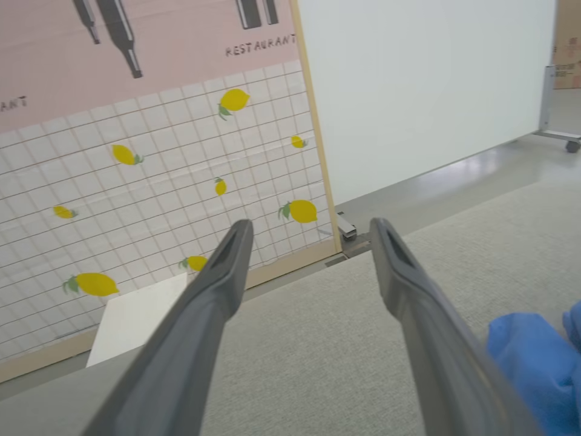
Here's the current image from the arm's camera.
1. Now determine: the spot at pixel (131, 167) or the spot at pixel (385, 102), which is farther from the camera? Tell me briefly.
Farther: the spot at pixel (385, 102)
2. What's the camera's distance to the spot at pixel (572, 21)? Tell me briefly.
Depth: 151.9 cm.
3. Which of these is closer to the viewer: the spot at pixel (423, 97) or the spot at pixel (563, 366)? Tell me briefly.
It looks like the spot at pixel (563, 366) is nearer.
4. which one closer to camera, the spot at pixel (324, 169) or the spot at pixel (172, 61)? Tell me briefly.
The spot at pixel (172, 61) is closest.
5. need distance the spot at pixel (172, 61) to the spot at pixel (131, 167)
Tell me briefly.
It's about 26.3 cm.
